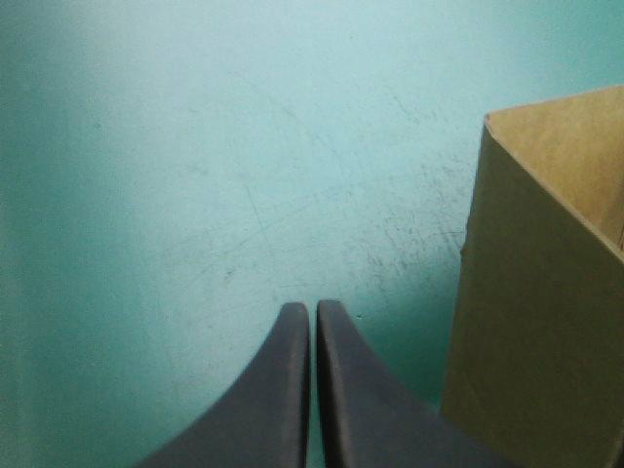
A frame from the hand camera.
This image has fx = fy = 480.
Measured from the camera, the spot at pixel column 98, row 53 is 35.5 centimetres away.
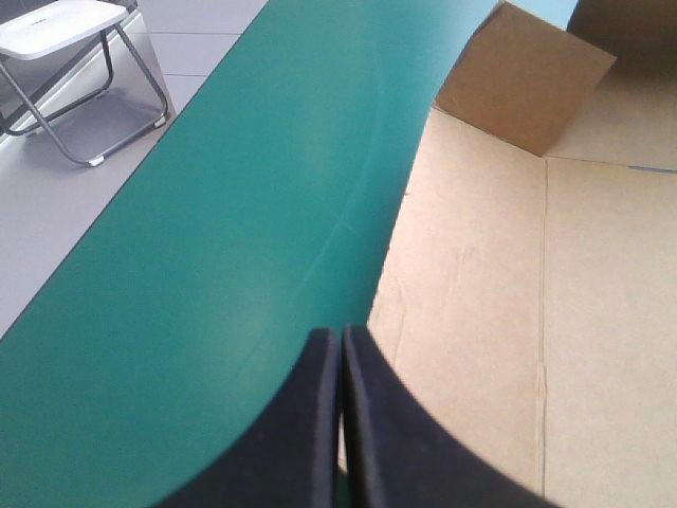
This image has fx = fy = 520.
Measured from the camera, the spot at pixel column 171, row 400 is 27.8 centimetres away.
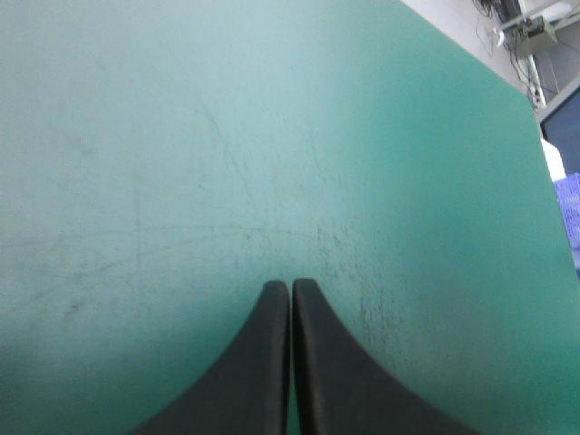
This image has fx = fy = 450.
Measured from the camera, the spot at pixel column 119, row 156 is 23.7 centimetres away.
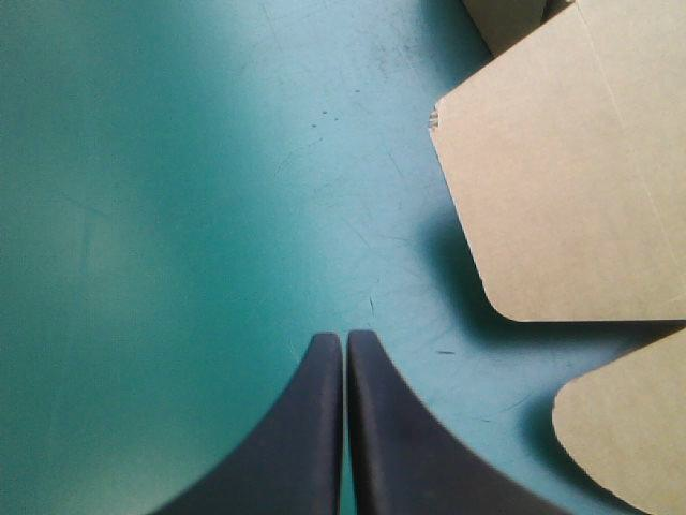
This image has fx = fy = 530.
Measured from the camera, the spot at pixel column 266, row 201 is 34.6 centimetres away.
